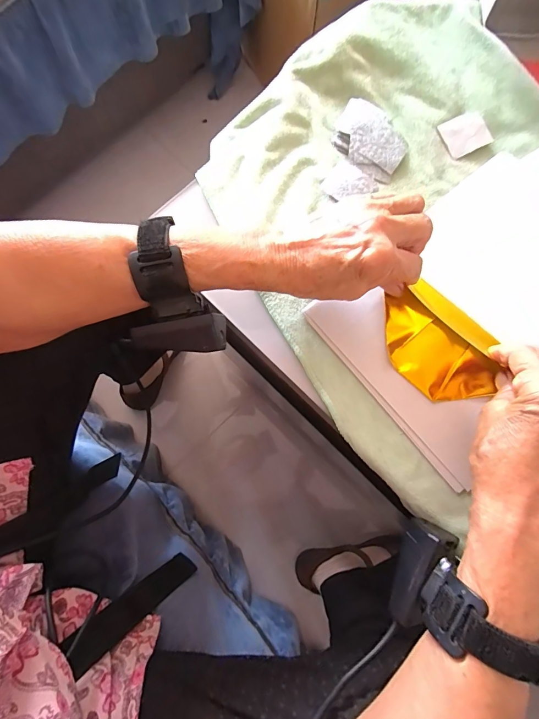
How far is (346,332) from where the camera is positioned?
1.000ft

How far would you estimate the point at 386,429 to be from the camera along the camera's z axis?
0.292 m

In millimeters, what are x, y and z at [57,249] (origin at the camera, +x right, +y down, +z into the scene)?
(-134, -70, 228)

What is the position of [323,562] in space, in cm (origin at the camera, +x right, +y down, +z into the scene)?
(9.4, 35.4, 62.7)

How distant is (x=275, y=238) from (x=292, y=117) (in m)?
0.166

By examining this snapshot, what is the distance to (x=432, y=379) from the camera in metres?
0.297

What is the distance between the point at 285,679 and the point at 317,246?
334 millimetres

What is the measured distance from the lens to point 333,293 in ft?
0.870

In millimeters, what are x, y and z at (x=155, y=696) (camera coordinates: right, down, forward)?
(-93, 273, 292)

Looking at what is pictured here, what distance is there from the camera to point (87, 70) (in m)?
0.635

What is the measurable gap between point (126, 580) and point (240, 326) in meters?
0.297

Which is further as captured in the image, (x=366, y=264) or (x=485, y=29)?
(x=485, y=29)

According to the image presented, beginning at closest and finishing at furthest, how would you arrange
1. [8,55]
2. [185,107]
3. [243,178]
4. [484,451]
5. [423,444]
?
[484,451] → [423,444] → [243,178] → [8,55] → [185,107]

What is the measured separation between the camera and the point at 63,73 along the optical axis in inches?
24.23

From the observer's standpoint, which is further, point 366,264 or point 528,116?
point 528,116

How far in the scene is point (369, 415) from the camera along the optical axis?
0.294 meters

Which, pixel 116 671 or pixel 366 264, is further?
pixel 116 671

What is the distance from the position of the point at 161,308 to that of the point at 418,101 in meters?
0.325

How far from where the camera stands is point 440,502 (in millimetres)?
282

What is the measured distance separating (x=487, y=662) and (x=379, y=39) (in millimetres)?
502

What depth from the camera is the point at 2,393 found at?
0.282 m

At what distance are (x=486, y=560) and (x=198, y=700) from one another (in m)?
0.248

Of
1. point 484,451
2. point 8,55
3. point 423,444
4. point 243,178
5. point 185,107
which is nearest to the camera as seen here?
point 484,451
